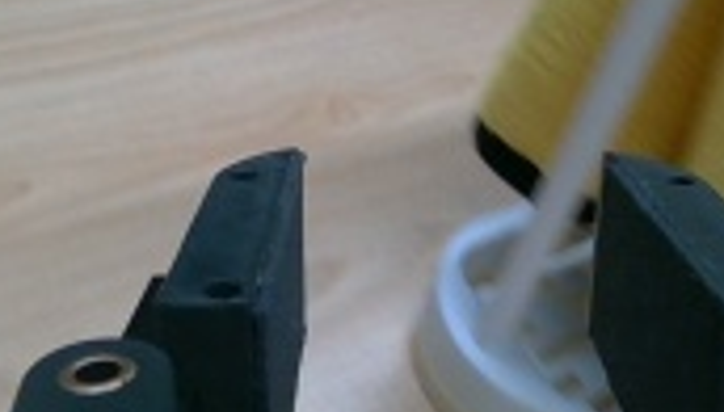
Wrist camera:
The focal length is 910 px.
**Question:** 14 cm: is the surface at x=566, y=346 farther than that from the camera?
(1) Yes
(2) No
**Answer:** 1

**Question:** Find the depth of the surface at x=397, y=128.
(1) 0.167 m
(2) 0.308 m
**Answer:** 2

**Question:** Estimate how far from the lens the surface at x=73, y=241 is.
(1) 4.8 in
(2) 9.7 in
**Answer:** 2

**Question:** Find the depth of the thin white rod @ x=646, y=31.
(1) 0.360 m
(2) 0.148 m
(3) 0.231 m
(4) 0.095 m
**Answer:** 2

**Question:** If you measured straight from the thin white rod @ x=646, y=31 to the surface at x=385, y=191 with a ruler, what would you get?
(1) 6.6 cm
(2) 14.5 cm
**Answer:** 2

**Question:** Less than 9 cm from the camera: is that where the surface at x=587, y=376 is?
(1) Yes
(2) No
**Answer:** 2

